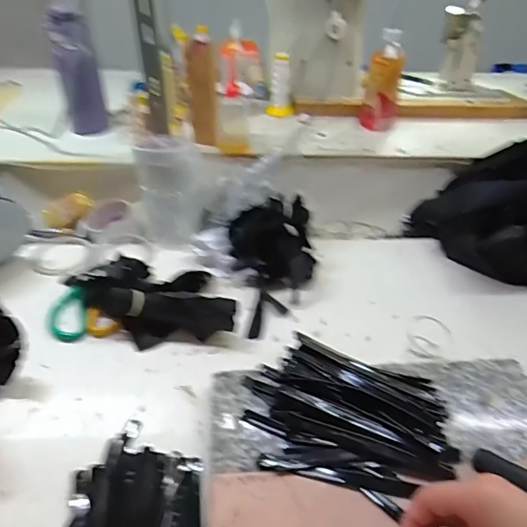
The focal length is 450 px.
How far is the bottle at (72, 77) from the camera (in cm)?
86.5
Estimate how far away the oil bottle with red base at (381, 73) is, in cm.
89.2
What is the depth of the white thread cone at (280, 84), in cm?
96.6
